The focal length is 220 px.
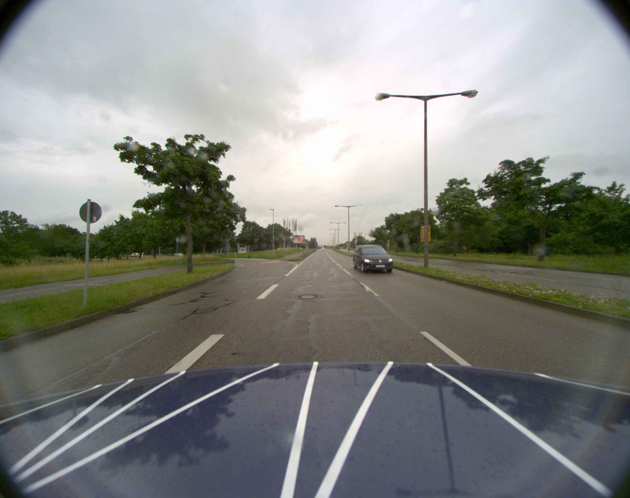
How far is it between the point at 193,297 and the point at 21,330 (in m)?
4.43

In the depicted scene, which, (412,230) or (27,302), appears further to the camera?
(412,230)

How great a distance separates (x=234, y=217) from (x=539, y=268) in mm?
35209

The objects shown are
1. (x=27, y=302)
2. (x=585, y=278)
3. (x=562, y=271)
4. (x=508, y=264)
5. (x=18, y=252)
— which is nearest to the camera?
(x=27, y=302)

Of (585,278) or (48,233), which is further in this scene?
(48,233)

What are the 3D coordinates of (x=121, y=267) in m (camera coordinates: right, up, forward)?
(-15.77, -1.32, 17.91)

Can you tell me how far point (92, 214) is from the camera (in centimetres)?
596

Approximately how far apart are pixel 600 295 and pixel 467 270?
315 inches

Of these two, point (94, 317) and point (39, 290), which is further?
point (39, 290)

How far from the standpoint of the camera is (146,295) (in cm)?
793

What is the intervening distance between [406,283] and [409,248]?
2237 inches

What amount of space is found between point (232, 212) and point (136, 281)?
2167 centimetres

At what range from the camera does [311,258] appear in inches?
1359

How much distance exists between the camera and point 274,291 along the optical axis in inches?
359

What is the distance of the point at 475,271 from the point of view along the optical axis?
14426 mm

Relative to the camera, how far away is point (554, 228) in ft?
125

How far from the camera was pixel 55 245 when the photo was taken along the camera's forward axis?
77023 millimetres

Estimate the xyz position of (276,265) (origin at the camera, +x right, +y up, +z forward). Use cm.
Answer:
(-408, -147, 2269)

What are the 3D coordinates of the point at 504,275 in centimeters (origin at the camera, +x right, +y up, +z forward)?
(1080, -138, 1270)

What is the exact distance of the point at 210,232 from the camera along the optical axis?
29.7 meters

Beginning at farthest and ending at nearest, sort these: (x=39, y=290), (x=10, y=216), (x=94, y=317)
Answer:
(x=10, y=216)
(x=39, y=290)
(x=94, y=317)

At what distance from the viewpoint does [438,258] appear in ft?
106

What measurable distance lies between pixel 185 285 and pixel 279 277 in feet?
16.7
